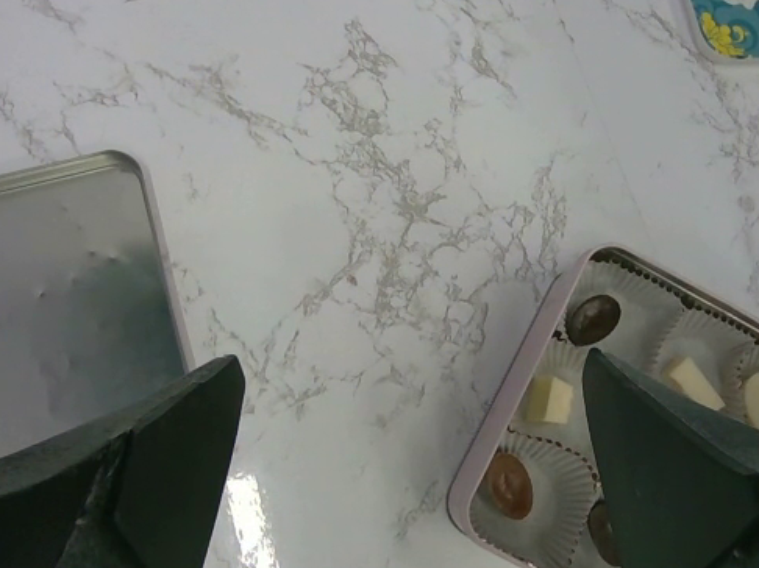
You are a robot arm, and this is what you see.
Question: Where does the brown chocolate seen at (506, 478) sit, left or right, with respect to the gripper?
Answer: My answer: right.

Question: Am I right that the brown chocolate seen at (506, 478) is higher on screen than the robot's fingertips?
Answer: No.

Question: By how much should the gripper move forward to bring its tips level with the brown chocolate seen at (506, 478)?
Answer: The brown chocolate seen at (506, 478): 57 millimeters.

